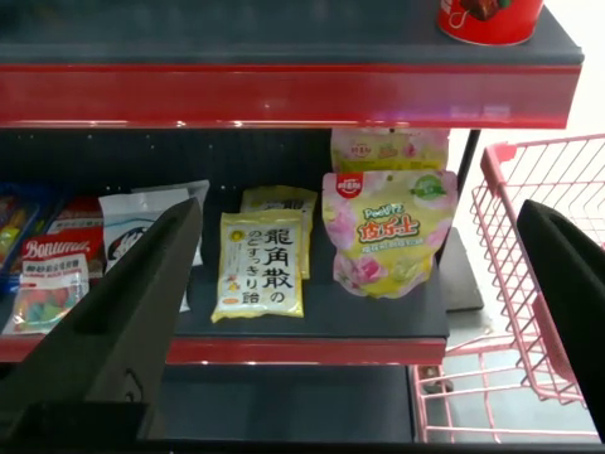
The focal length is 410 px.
- Say whether the spot at (115, 66) is located less than 40 centimetres from the camera that shot this.
- Yes
- Need to know the nearer one: the spot at (214, 318) or the spot at (468, 305).
- The spot at (214, 318)
- Need to know how much deeper the spot at (405, 357) is than the spot at (537, 85). Use cm.
- Roughly 33.6 centimetres
